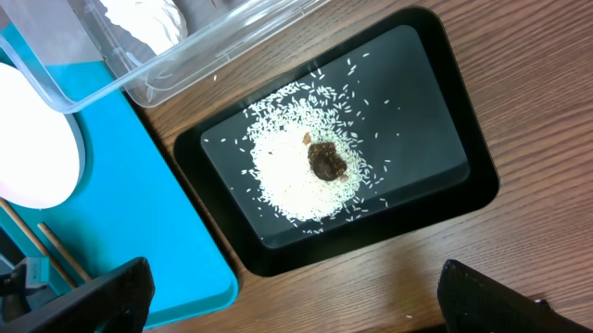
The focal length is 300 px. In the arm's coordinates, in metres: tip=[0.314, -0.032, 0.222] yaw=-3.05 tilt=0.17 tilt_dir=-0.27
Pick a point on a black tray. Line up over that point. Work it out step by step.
Black tray: pixel (439, 185)
Going straight down, the gripper lands at: (331, 120)
Gap right in the picture ≈ 0.115 m
Gap up in the picture ≈ -0.063 m
Picture right, in the arm's axes = (cos(yaw), sin(yaw)) = (cos(-3.05), sin(-3.05)) = (-0.996, -0.091)
Picture up, in the arm's axes = (-sin(yaw), cos(yaw)) = (0.091, -0.996)
Move = gap right × picture right + gap up × picture up = 0.115 × (-0.996, -0.091) + (-0.063) × (0.091, -0.996) = (-0.120, 0.052) m
Target = tip + move = (0.314, -0.032) + (-0.120, 0.052) = (0.194, 0.020) m
Length of the move = √((-0.120)² + 0.052²) = 0.131 m
Lined up to begin with (within 0.02 m)? 0.131 ≥ 0.02, so no
